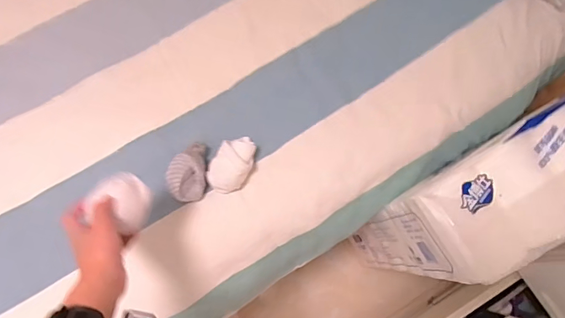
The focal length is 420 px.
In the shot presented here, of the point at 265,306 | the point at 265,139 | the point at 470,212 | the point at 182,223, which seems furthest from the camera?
the point at 265,306

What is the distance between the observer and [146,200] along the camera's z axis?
20.73 inches

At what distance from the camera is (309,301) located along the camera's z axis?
1145mm

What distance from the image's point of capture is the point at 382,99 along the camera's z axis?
682 mm

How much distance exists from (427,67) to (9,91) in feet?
2.514

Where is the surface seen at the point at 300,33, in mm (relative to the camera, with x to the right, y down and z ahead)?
(32, -224, 742)

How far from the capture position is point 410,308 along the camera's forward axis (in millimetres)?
1014

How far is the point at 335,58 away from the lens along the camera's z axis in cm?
73.8

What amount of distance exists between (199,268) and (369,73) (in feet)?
1.441

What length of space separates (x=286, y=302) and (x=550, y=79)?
32.32 inches

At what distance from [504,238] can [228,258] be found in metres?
0.391

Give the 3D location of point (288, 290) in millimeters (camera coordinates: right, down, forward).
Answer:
(16, 365, 1155)

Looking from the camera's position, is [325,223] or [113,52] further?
[113,52]

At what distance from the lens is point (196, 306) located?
26.45 inches

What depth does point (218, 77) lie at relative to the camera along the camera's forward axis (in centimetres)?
75.7

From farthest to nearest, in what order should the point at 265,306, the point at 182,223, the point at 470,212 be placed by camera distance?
the point at 265,306 → the point at 182,223 → the point at 470,212

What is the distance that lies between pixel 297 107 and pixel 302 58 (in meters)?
0.090

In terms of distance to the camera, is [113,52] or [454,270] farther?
[113,52]

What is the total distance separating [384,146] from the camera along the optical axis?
2.218 ft

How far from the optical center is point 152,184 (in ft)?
2.247

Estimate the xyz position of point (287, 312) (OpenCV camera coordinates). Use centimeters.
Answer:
(1.4, 42.2, 114.6)

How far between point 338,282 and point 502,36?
0.726m
